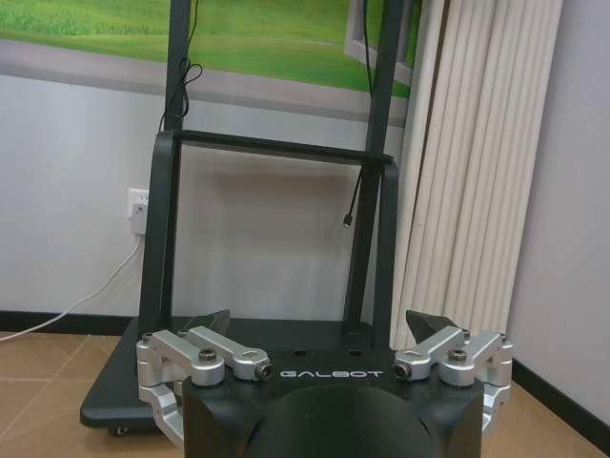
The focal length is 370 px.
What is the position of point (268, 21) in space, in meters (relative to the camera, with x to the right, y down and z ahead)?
(-0.084, -0.572, 1.006)

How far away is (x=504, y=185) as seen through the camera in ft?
3.380

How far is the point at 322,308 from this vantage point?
1178 mm

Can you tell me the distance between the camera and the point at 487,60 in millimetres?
969

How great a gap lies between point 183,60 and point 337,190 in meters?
0.537

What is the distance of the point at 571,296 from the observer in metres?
0.934

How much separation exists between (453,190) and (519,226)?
23.8 centimetres

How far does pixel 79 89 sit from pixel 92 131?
0.109 meters

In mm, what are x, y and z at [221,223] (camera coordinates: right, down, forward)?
(-226, -24, 1087)

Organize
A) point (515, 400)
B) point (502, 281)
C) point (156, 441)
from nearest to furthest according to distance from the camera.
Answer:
1. point (156, 441)
2. point (515, 400)
3. point (502, 281)

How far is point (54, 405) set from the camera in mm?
777

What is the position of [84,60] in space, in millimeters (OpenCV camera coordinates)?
(-556, -444, 958)

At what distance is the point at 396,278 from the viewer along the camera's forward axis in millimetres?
1039

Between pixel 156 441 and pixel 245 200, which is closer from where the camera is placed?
pixel 156 441

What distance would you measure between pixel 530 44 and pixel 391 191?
566 mm

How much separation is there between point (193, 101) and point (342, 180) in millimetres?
475

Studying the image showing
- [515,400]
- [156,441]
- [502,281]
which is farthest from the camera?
[502,281]

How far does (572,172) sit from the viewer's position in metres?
0.953

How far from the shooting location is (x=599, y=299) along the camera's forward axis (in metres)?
0.865

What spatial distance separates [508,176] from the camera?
102.7 cm

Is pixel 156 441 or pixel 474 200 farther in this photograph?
pixel 474 200

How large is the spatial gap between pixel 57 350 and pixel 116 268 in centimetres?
25.4

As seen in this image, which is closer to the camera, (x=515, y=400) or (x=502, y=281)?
(x=515, y=400)
